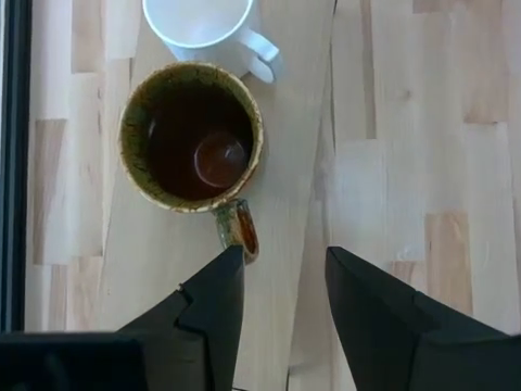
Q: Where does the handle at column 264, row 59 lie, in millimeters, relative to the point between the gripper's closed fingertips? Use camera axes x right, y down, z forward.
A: (-2, -126, 160)
